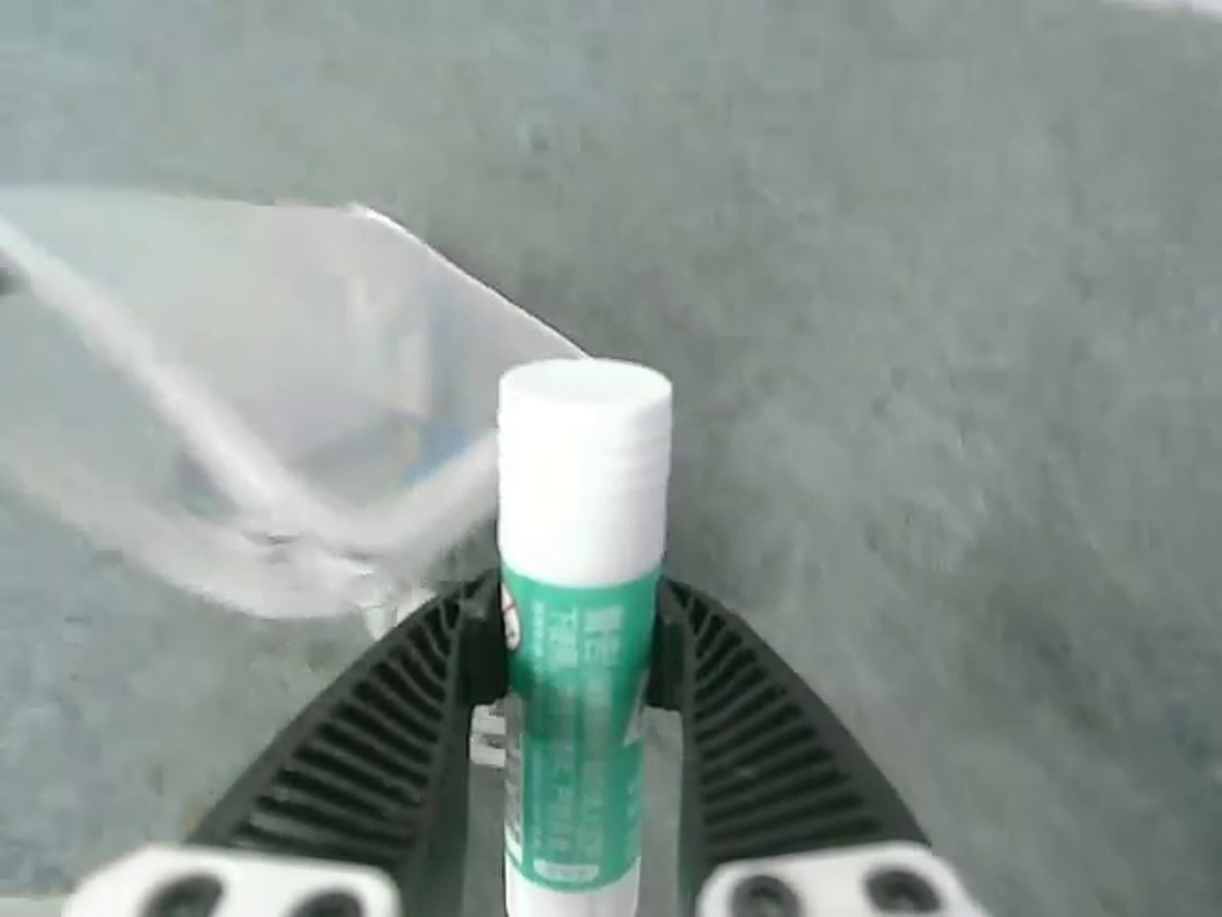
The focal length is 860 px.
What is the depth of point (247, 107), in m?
0.443
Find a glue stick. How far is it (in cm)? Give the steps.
Pixel: (583, 438)
Edges: (506, 638), (650, 638)
Size in the image = 650 − 506 = 144 px
True size ≈ 2.0 cm
Distance from the camera = focal length × true size / size in the image = 860 × 2.0 / 144 = 11.9 cm
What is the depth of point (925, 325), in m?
0.337
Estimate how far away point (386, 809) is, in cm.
8.7
